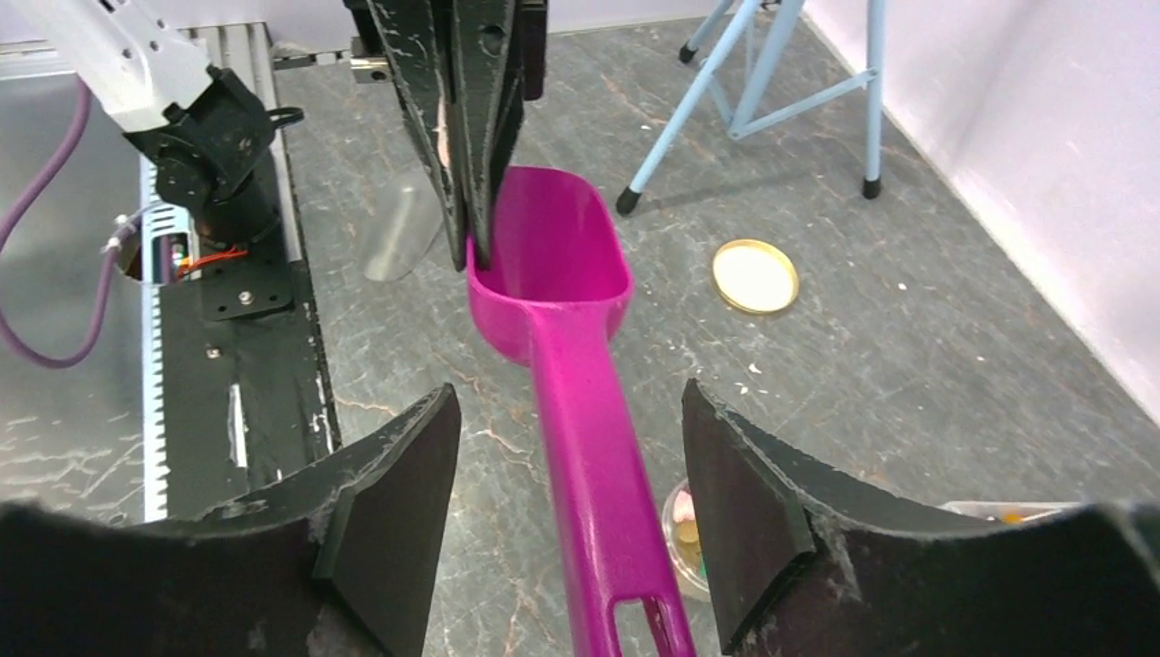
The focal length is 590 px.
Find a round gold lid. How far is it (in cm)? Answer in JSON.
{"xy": [755, 275], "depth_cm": 58.3}
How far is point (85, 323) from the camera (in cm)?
47.6
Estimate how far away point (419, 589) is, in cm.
11.2
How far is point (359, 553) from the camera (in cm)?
8.1
